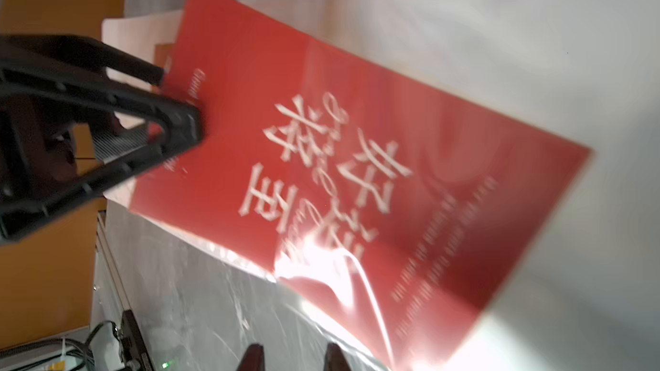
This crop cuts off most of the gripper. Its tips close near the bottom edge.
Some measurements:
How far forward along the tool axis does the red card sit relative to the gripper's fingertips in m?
about 0.053 meters
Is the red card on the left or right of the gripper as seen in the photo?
right
